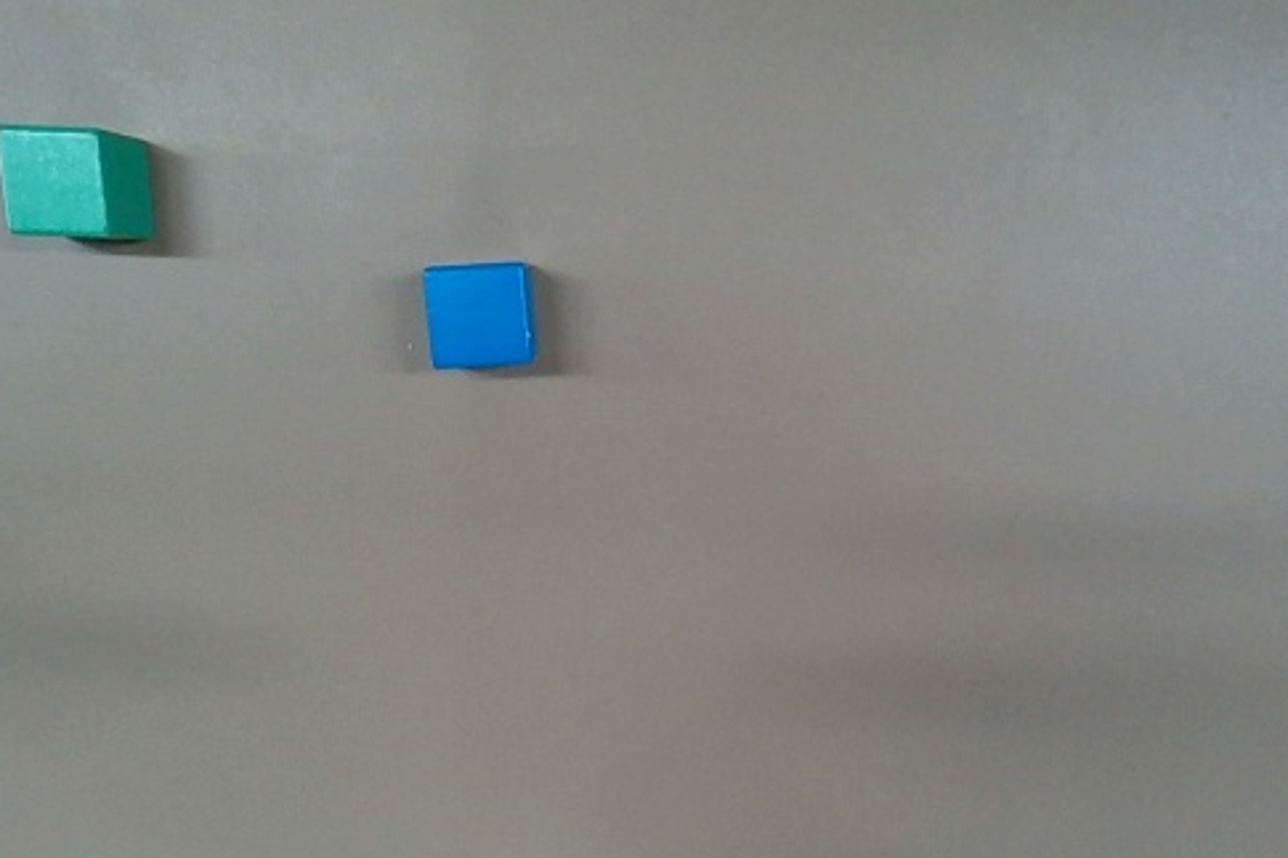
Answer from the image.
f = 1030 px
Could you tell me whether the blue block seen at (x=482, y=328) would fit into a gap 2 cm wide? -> no
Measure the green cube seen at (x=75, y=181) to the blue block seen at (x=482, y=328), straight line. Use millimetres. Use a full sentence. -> The actual distance between the green cube seen at (x=75, y=181) and the blue block seen at (x=482, y=328) is close to 203 mm.
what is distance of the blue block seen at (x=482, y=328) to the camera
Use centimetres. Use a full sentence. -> From the lens, the blue block seen at (x=482, y=328) is about 51.7 cm away.
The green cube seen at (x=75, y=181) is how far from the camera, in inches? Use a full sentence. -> The green cube seen at (x=75, y=181) is at a depth of 19.2 in.
